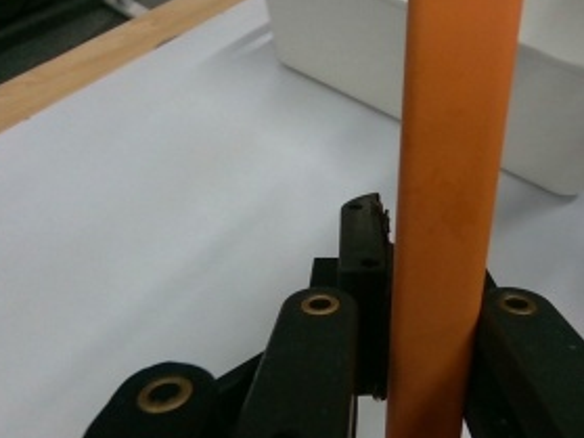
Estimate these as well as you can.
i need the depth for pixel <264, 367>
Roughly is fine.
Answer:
62 millimetres
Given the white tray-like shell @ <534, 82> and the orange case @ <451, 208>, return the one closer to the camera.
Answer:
the orange case
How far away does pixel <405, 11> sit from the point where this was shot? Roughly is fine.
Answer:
260 millimetres
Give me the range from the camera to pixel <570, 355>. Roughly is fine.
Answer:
58 millimetres
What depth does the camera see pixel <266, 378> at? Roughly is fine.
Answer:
60 millimetres
